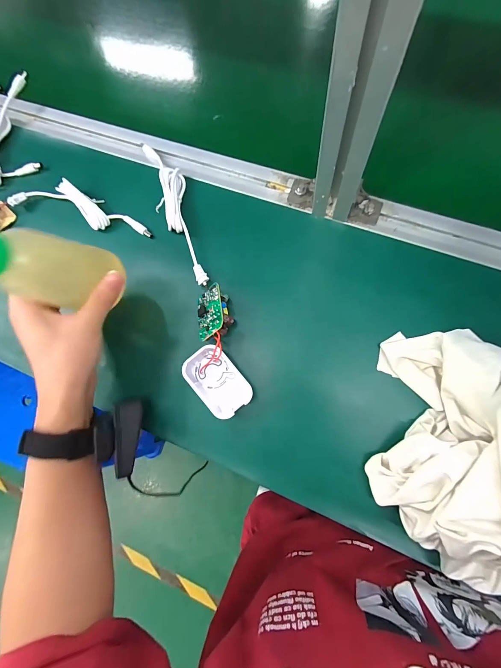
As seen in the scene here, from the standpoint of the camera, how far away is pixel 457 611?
0.241 meters

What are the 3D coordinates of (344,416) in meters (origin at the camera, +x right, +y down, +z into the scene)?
(0.108, 0.094, 0.344)

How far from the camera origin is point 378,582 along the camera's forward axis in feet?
0.935

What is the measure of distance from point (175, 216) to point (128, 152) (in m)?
0.131

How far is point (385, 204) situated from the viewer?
334mm

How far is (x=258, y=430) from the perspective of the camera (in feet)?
1.119

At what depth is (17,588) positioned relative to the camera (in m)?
0.249

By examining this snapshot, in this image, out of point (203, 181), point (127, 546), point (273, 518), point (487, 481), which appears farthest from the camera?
point (127, 546)

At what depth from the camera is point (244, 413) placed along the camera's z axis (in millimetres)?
341

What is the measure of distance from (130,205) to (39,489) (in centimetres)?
31.7

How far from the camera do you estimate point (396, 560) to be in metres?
0.292

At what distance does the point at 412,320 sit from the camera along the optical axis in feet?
1.114

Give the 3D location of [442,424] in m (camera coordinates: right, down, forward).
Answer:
(0.182, 0.085, 0.283)

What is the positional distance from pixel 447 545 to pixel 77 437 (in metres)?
0.325

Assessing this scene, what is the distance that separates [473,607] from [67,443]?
1.201 feet

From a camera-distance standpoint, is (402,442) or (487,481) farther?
(402,442)

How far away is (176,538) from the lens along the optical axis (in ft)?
3.586

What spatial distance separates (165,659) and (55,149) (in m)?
0.581

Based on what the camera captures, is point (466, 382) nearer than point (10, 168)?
Yes

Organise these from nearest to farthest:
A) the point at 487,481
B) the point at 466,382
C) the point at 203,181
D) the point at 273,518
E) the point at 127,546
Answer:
1. the point at 487,481
2. the point at 466,382
3. the point at 203,181
4. the point at 273,518
5. the point at 127,546

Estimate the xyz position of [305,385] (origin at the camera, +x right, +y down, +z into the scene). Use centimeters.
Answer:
(6.6, 6.2, 35.8)

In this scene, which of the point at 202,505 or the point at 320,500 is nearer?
the point at 320,500

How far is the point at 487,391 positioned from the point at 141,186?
431 millimetres
